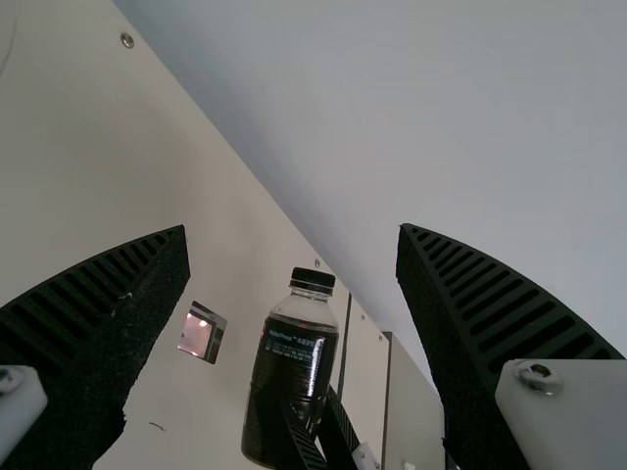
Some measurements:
Of the surface at column 38, row 190 and the surface at column 509, row 240, the one nearer the lens is the surface at column 38, row 190.
The surface at column 488, row 238 and the surface at column 139, row 211 differ in depth, and the closer of them is the surface at column 139, row 211.
The depth of the surface at column 174, row 180 is 39.2 centimeters.
Along the camera's viewing axis, the surface at column 126, row 174 is 34.2 centimeters out.
In the real scene, the surface at column 102, row 83 and the surface at column 488, row 238 are separated by 54.6 centimeters, point to point.
